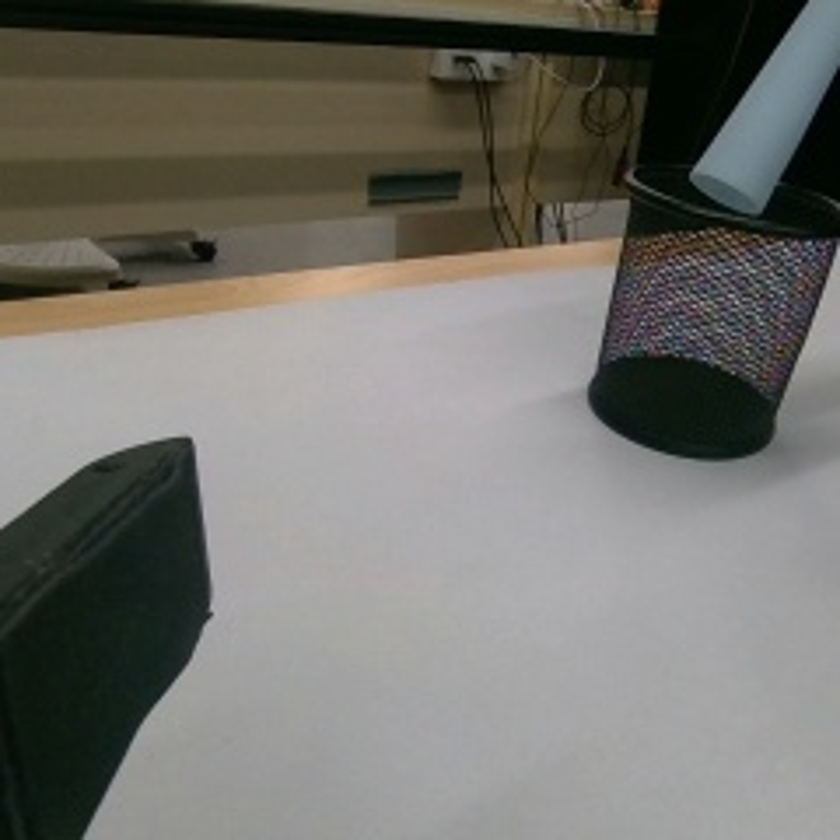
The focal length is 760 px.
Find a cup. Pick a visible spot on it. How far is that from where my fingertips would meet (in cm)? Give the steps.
Where the fingertips would meet: at (542, 470), depth ≈ 11.4 cm
Cup: at (719, 274), depth ≈ 27.7 cm
Ahead = object depth − fingertip depth = 27.7 − 11.4 = 16.3 cm
Right of the fingertips ≈ 7.9 cm
Down from the fingertips ≈ -6.1 cm
Total distance = √(ahead² + right² + down²) = √(16.3² + 7.9² + (-6.1)²) = 19.1 cm
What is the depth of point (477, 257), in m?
0.56
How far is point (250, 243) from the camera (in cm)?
217.8
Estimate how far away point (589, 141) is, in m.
1.71
